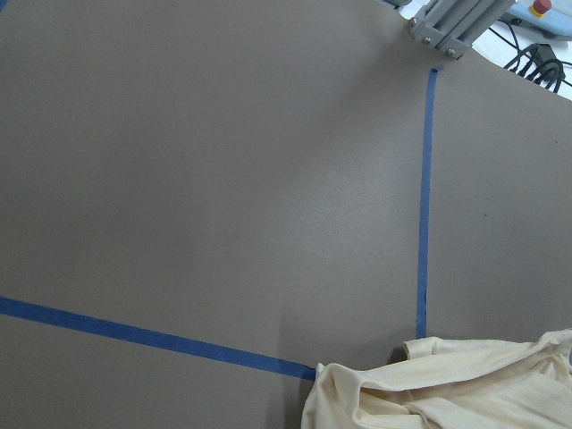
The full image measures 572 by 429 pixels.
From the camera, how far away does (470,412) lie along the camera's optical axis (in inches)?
13.12

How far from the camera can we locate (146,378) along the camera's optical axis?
10.89 inches

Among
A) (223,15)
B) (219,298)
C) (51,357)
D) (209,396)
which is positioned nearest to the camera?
(51,357)

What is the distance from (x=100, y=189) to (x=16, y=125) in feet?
0.24

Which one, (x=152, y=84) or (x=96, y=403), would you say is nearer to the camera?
(x=96, y=403)

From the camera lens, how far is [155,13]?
370mm

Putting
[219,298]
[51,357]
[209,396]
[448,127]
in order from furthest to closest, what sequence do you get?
[448,127] > [219,298] > [209,396] > [51,357]

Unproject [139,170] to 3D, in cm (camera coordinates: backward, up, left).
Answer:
(-32.0, 3.6, 11.3)

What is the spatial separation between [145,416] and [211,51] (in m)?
0.30

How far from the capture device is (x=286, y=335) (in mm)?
317

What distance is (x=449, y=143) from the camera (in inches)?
17.38

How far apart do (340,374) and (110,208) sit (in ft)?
0.67

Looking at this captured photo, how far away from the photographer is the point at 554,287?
425 millimetres

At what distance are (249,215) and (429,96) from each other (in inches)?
10.02

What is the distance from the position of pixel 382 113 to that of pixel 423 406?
271 mm

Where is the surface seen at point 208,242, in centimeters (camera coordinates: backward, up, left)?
(-32.0, -2.0, 6.0)

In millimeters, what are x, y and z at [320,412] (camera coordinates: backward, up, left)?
(-296, -139, -24)

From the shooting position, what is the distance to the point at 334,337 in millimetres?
329

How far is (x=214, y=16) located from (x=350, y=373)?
33.4 centimetres

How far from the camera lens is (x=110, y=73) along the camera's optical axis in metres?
0.34

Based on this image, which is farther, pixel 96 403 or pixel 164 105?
pixel 164 105

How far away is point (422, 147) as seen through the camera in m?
0.43

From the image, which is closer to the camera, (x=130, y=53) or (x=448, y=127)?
(x=130, y=53)
